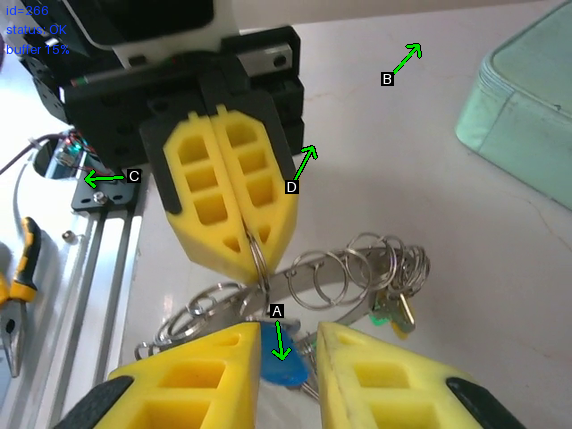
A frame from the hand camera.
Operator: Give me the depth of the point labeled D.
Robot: About 421 millimeters from the camera.
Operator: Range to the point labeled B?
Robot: Looks like 535 millimeters.
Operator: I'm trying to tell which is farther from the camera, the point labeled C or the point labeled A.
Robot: Looks like the point labeled C.
